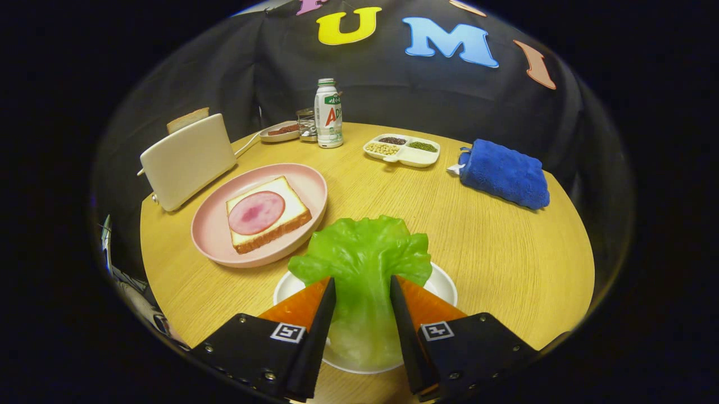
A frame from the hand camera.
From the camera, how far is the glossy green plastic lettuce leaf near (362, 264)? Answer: Approx. 14.3 cm
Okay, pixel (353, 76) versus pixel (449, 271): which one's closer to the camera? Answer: Pixel (449, 271)
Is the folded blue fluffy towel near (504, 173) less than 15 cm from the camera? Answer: No
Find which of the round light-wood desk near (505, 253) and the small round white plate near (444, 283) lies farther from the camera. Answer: The round light-wood desk
